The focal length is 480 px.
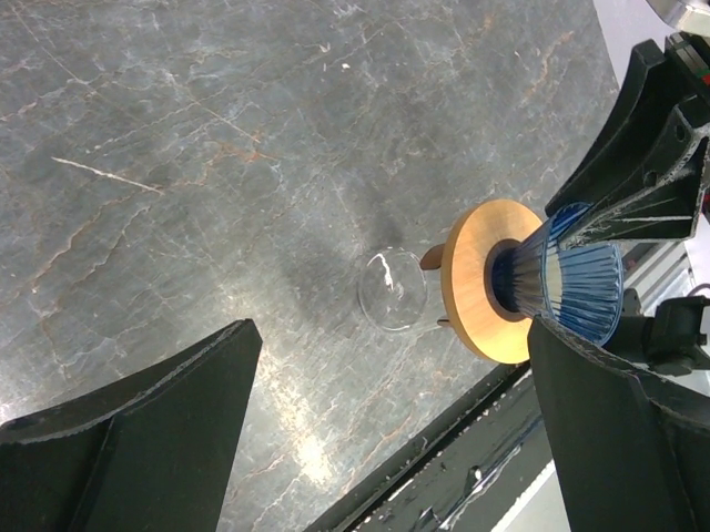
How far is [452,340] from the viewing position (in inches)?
19.62

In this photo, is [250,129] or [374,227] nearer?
[250,129]

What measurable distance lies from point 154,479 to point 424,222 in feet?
1.399

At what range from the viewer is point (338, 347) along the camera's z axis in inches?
16.87

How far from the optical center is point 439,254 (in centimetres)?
36.6

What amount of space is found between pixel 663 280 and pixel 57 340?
0.820 m

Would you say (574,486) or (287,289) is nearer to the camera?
(574,486)

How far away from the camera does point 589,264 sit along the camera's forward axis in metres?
0.330

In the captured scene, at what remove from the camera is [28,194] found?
12.73 inches

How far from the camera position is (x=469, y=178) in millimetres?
532

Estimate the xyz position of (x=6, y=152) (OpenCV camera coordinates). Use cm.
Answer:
(-21.8, -7.2, 31.9)

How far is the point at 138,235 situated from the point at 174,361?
27.4 centimetres

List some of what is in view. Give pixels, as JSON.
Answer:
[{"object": "clear glass cup", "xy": [392, 294]}]

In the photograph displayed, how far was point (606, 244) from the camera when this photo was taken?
31.8 cm

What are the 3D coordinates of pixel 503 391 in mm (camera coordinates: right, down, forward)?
(170, 144, 534)

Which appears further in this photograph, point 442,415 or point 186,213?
point 442,415

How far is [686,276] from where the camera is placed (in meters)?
0.790

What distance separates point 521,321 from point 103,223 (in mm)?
303
